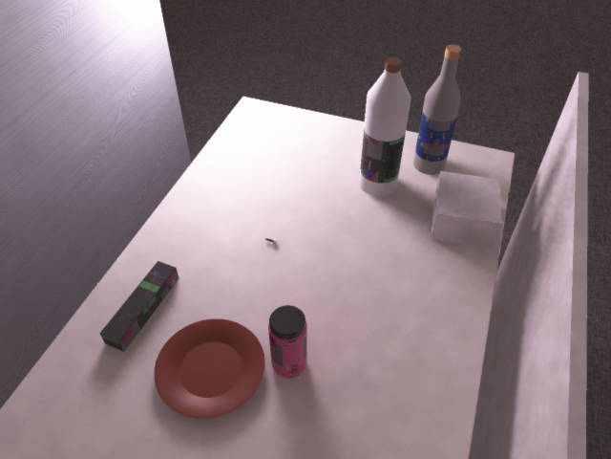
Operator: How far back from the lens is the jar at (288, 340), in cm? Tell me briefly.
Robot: The distance from the camera to the jar at (288, 340) is 84.0 centimetres.
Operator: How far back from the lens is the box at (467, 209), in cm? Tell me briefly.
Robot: The distance from the camera to the box at (467, 209) is 109.6 centimetres.
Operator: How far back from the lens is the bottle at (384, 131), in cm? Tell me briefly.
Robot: The distance from the camera to the bottle at (384, 131) is 110.3 centimetres.
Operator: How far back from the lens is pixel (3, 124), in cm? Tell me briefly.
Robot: The distance from the camera to pixel (3, 124) is 102.7 centimetres.
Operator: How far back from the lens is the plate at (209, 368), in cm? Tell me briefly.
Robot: The distance from the camera to the plate at (209, 368) is 93.4 centimetres.
